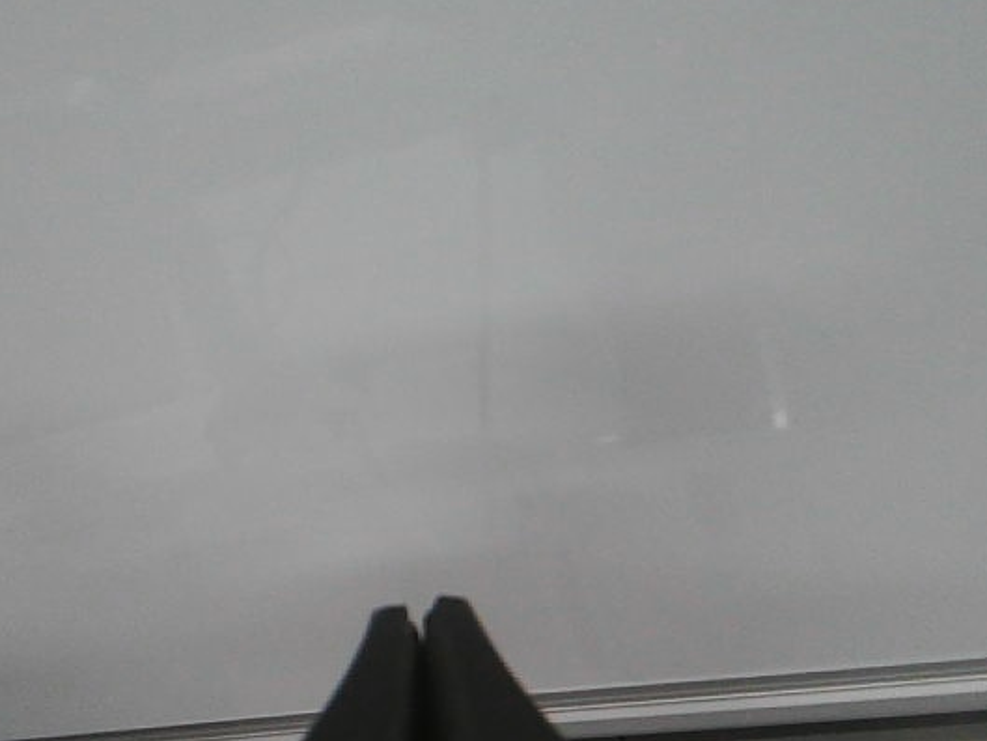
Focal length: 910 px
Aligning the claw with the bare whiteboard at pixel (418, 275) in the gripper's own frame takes 0.1 centimeters left and 2.7 centimeters up.
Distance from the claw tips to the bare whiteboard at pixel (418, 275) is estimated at 12.0 centimeters.
